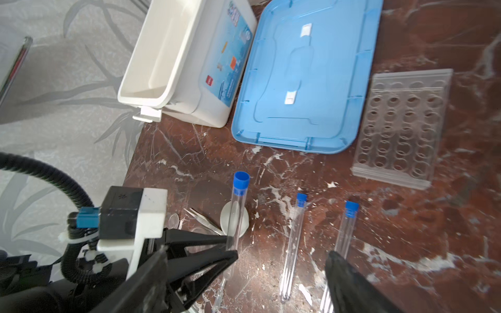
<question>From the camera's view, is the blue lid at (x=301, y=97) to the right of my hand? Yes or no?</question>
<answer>yes</answer>
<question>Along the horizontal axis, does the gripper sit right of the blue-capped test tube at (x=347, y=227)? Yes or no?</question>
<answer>no</answer>
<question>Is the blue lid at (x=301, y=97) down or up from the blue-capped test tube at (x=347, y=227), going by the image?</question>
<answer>up</answer>
